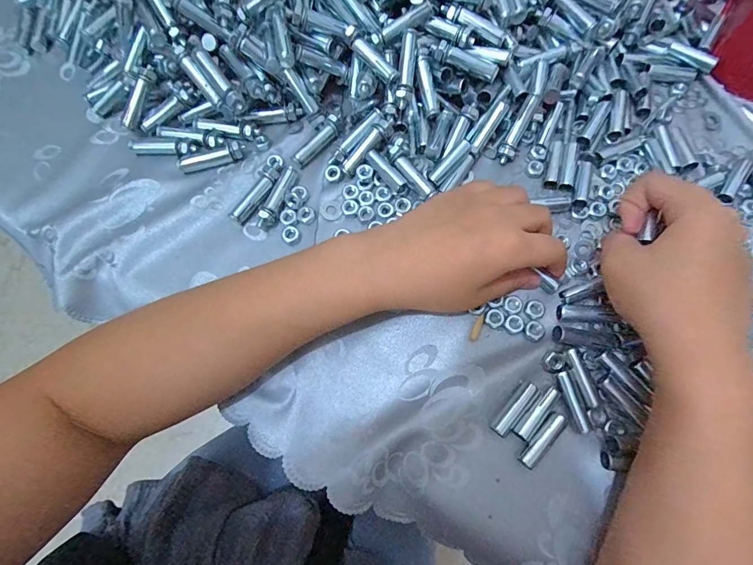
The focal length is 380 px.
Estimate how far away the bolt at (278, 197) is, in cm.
29.1
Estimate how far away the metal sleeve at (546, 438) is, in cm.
24.2
